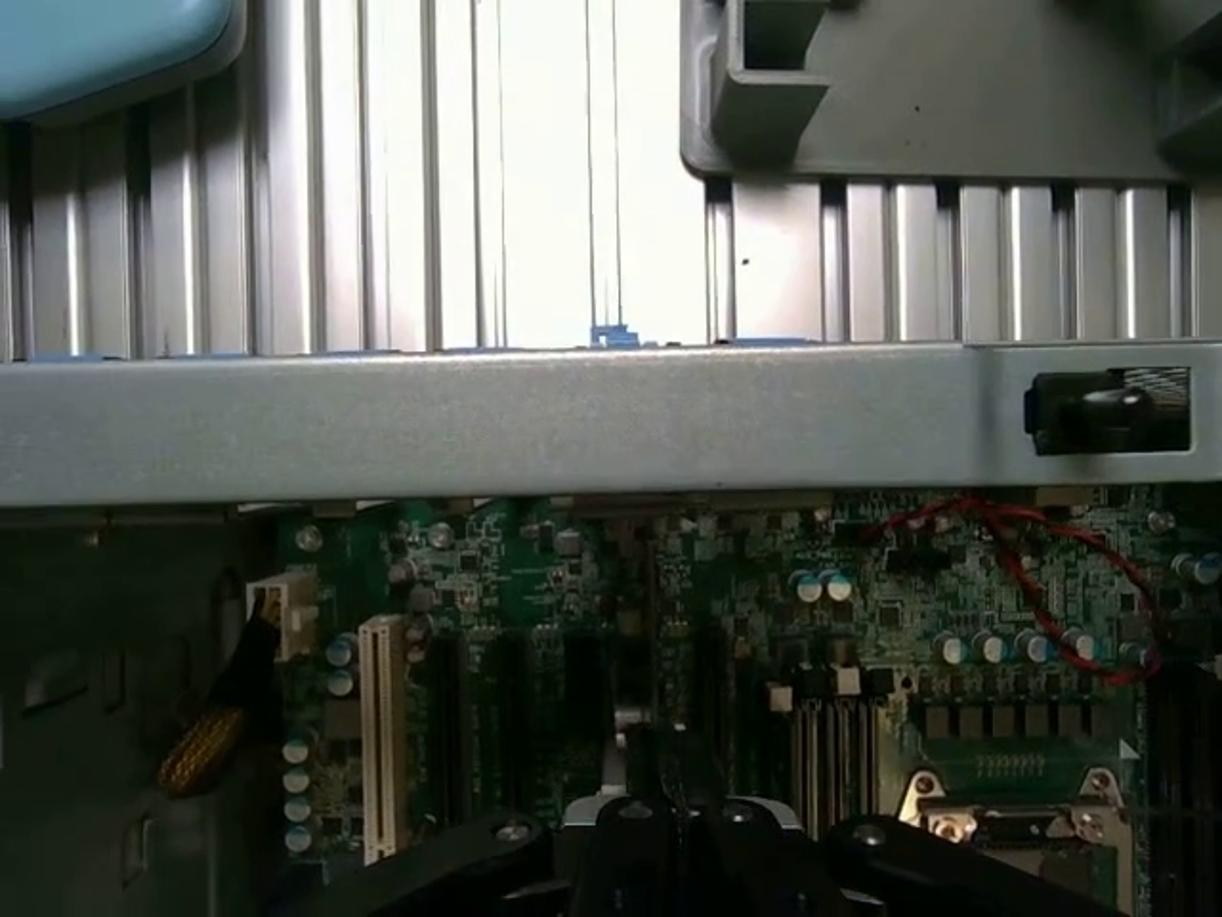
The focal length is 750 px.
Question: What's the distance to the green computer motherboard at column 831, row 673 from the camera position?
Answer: about 22.4 cm

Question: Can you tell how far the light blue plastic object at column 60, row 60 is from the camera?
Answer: about 21.4 cm

